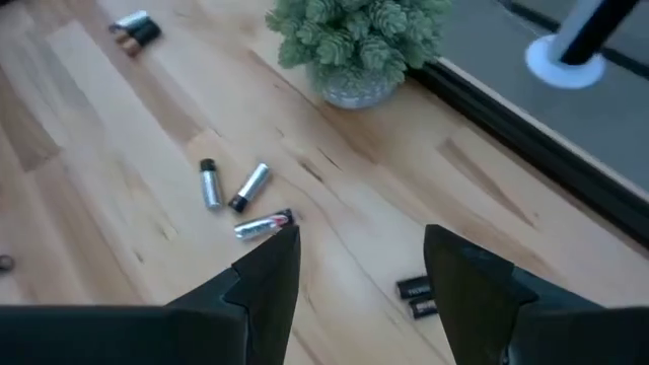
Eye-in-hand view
Q1. Compute the lateral displacement of the trio @ (238, 198) from the center of the fingertips. Answer in a sentence.
A1. To be in line with the trio @ (238, 198), the fingertips should slide 9.0cm left.

Q2. What's the depth to the trio @ (238, 198)? Answer in a sentence.
A2. Along the camera's viewing axis, the trio @ (238, 198) is 28.2cm out.

